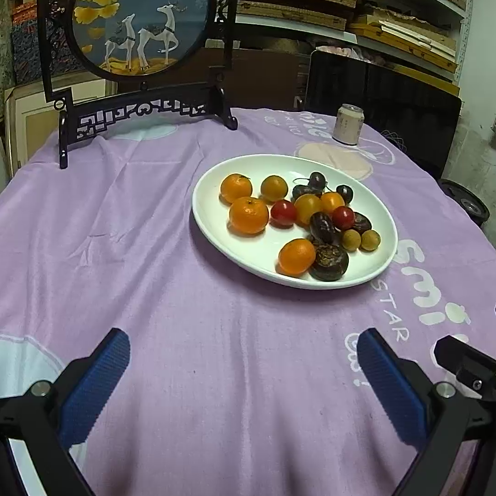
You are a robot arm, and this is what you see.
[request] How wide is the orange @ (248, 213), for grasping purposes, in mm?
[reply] About 44 mm
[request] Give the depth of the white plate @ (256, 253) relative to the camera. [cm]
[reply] About 30.3 cm
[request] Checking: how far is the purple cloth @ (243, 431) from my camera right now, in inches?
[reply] About 6.9 in
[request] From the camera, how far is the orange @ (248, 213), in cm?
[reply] About 30.5 cm
